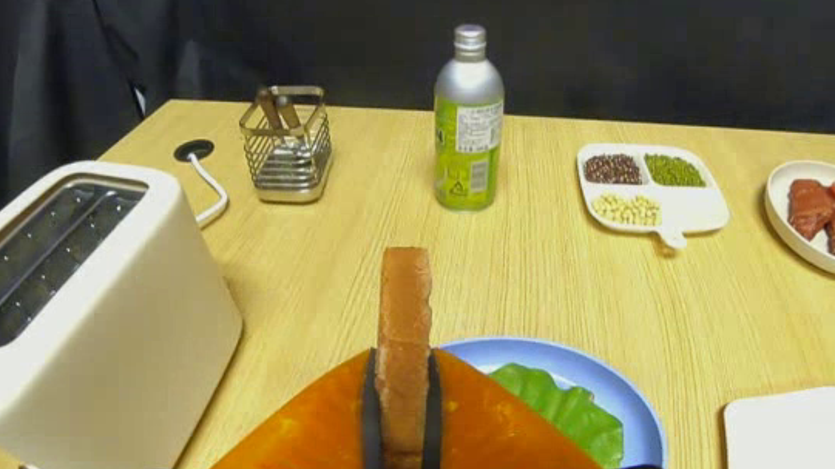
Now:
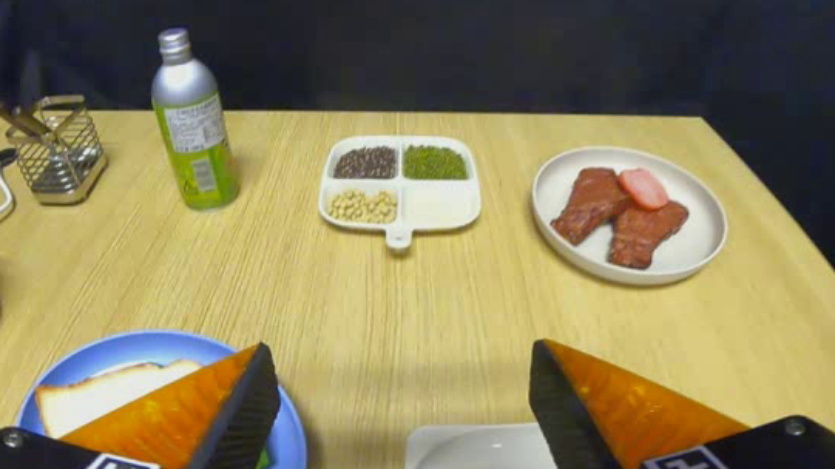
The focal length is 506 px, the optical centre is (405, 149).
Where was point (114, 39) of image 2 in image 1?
[306, 33]
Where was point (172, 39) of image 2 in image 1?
[470, 35]
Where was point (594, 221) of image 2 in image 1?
[818, 225]
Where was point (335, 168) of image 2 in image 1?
[587, 173]
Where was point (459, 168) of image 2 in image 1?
[696, 176]
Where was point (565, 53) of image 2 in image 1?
[759, 71]
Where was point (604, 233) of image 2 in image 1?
[821, 236]
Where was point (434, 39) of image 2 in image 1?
[649, 52]
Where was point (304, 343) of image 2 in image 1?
[611, 337]
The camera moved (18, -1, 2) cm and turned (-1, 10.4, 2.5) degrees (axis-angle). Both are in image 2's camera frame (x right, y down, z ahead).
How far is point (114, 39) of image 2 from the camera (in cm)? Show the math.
Same point in image 1: (306, 33)
Lens distortion: too large to triangulate
Depth ≈ 73.9 cm
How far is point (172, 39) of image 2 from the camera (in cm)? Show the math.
Same point in image 1: (470, 35)
Lens distortion: too large to triangulate
Depth ≈ 40.7 cm
